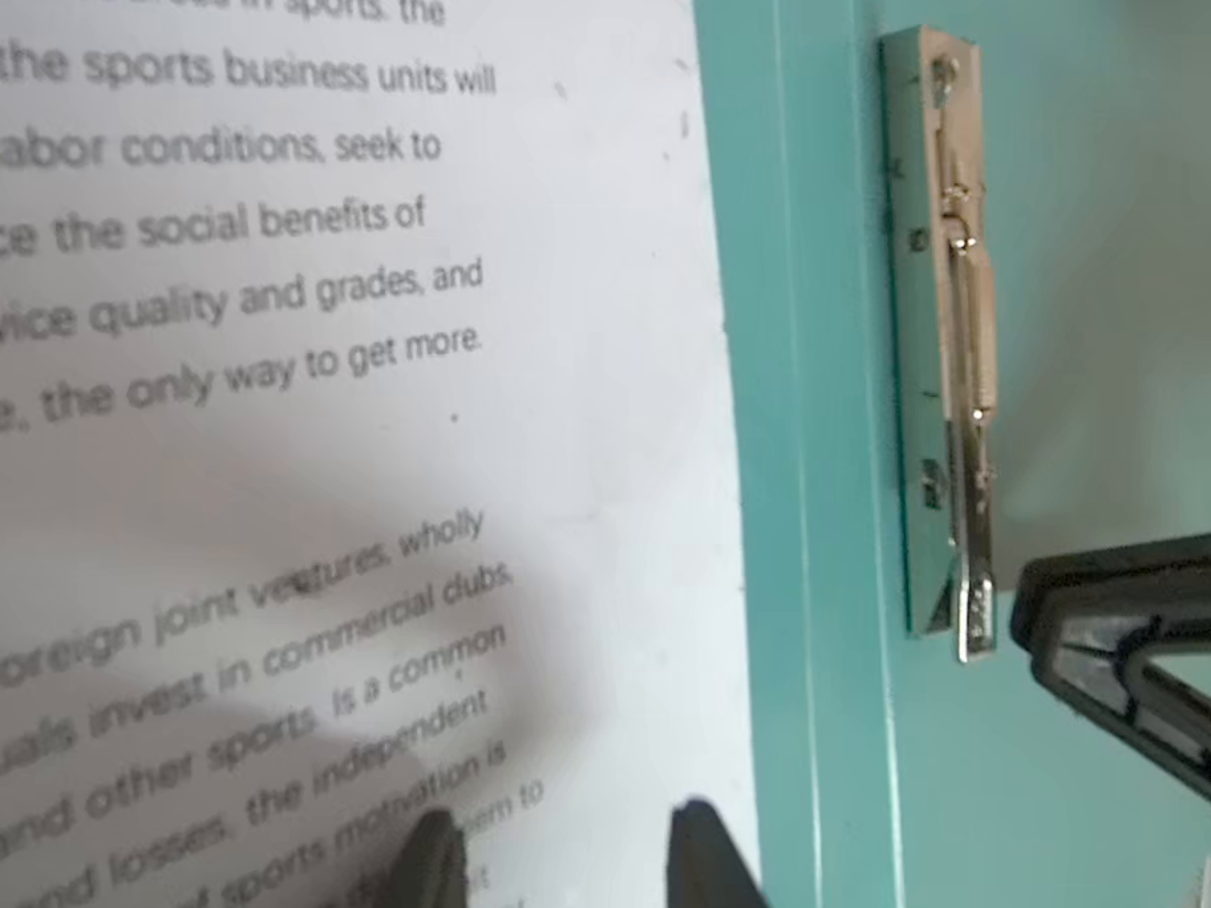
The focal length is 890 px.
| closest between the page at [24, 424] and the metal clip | page |
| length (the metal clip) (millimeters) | 97 |
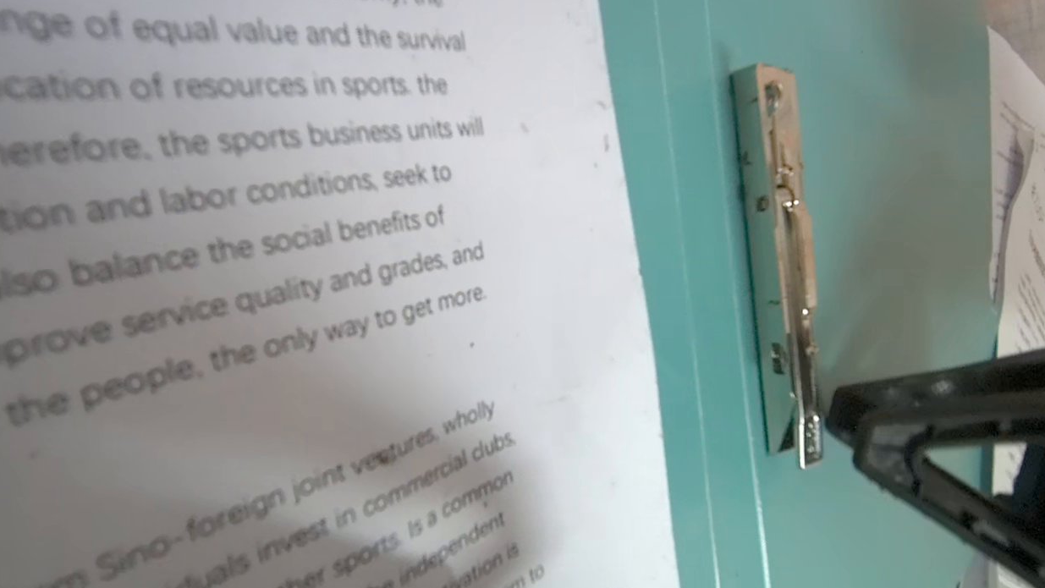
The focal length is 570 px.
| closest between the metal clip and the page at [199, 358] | page |
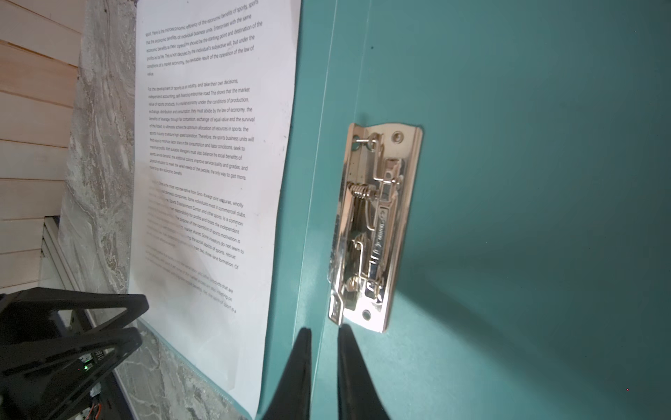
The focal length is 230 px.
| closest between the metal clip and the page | metal clip |
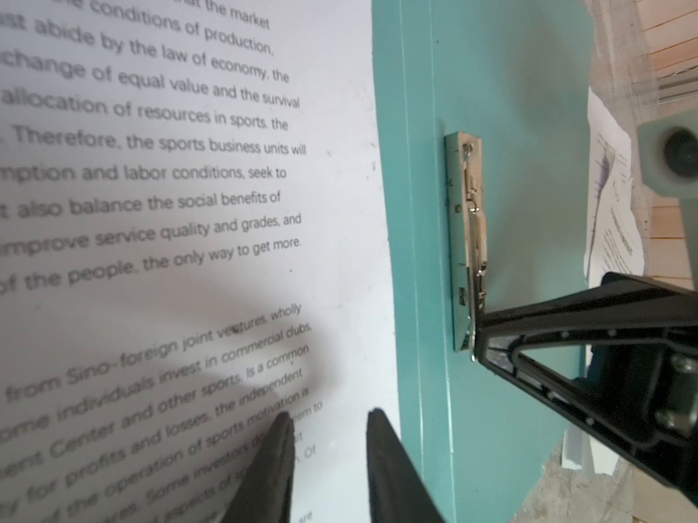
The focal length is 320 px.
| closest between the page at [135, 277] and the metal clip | page |
